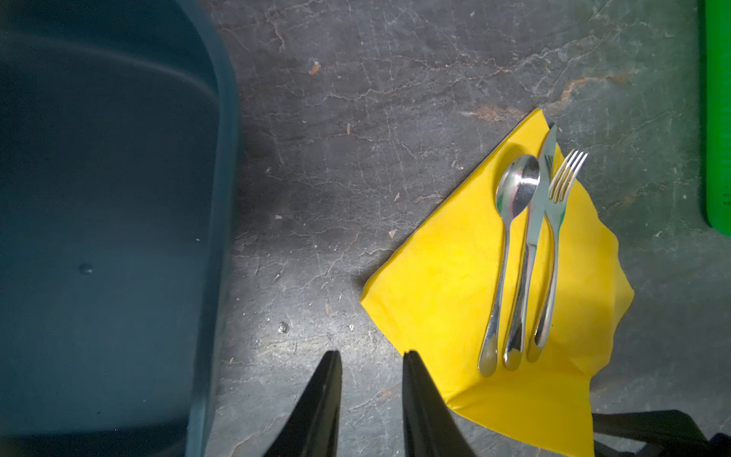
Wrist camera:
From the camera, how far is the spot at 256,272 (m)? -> approx. 0.160 metres
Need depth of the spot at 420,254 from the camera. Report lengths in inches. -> approx. 7.3 inches
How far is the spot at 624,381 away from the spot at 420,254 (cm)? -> approx. 25.9 centimetres
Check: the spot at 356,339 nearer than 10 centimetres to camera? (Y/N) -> N
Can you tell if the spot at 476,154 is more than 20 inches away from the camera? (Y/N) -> N
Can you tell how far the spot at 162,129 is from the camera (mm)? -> approx. 142 millimetres
